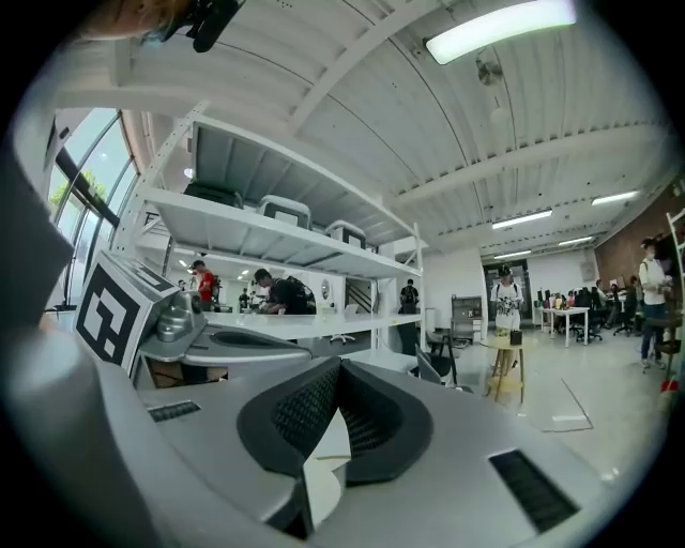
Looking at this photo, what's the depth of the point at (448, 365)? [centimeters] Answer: 146.0 centimeters.
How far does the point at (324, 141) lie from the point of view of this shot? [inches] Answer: 60.8 inches.
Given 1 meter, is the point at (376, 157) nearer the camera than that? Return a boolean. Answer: False
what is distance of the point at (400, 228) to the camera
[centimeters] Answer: 150.4 centimeters.
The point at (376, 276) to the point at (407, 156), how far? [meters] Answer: 1.579 meters.
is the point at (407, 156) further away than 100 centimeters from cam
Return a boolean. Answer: True
